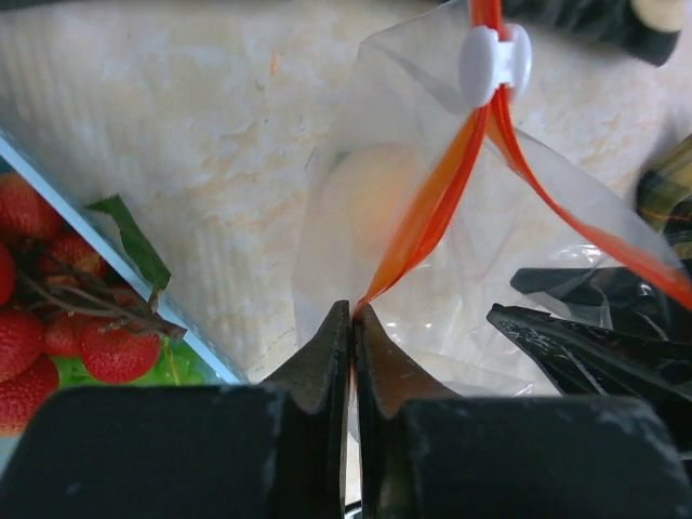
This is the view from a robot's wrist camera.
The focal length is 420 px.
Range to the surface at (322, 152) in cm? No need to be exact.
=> 31 cm
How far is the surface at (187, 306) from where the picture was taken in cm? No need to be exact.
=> 29 cm
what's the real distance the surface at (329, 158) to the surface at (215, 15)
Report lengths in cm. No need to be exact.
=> 12 cm
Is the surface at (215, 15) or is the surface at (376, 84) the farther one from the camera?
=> the surface at (376, 84)
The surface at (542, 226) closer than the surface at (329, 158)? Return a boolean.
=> false
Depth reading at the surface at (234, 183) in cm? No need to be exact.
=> 29 cm
